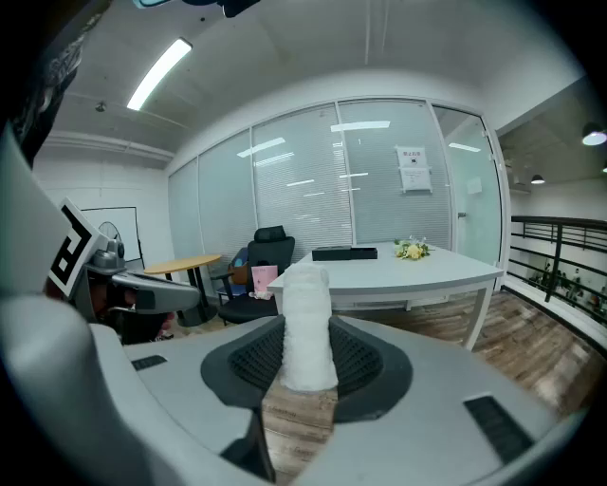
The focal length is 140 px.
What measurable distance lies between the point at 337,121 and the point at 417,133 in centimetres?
93.5

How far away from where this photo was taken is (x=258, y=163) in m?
1.635

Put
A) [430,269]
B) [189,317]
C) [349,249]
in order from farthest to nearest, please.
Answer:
1. [189,317]
2. [349,249]
3. [430,269]

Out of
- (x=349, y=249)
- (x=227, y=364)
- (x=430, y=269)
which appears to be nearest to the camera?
(x=227, y=364)

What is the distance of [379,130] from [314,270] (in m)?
1.885

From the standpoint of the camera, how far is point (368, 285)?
0.489m

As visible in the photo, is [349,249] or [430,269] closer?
[430,269]

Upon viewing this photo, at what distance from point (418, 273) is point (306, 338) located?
2.031ft

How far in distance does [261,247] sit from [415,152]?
78.28 inches

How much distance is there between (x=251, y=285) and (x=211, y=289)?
143.6 centimetres

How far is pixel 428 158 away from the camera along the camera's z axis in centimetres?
112.7

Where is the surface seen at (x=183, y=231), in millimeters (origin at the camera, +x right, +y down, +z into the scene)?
(-2306, -266, 2196)

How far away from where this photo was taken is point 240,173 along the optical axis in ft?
5.630

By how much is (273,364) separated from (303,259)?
92.4 centimetres

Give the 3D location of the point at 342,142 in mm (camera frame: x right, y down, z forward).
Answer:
(398, -1124, 1352)

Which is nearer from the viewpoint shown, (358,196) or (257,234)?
(358,196)

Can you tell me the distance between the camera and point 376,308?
59.33 inches

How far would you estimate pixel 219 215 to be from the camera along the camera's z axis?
1.894 m

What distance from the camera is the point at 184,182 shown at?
2069mm

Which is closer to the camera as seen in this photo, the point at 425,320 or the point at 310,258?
the point at 310,258

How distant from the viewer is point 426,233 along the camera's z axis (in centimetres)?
125.7

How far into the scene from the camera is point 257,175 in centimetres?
165.8

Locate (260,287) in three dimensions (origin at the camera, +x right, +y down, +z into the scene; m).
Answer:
(-0.418, 0.379, 1.236)
